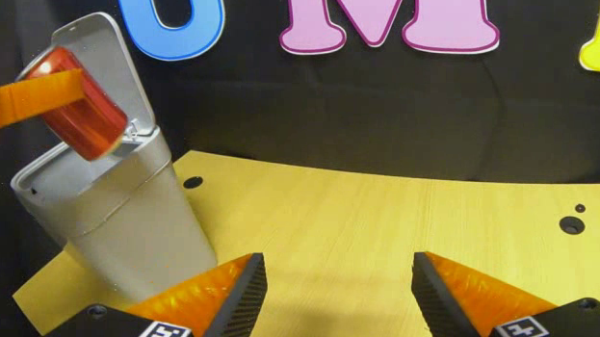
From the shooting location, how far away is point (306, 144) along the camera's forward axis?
649mm

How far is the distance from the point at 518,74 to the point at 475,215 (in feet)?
0.954

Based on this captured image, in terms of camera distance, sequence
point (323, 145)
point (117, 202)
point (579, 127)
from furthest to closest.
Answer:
1. point (323, 145)
2. point (579, 127)
3. point (117, 202)

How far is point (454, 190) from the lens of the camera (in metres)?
0.558

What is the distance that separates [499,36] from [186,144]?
770 mm

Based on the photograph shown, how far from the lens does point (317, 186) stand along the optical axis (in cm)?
65.9

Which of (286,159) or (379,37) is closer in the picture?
(379,37)

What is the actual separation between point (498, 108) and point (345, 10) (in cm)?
31.1

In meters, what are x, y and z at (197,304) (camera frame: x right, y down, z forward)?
(-0.040, 0.060, 0.104)

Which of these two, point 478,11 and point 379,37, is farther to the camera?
point 379,37

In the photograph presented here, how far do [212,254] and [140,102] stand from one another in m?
0.309

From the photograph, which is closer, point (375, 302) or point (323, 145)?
point (375, 302)

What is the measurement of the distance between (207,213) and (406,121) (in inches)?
18.05

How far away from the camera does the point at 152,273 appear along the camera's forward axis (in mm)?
377

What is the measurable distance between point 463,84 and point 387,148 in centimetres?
20.8

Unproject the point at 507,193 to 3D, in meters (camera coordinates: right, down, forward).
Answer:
(0.405, 0.069, 0.511)

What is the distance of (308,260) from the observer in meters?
0.502

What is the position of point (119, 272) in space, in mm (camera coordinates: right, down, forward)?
(-231, 157, 327)

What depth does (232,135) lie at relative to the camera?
0.706 m

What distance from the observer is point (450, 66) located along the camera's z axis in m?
0.411

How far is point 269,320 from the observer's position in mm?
413

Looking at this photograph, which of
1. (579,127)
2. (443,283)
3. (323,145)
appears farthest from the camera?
(323,145)

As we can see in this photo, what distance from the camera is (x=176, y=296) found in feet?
0.356
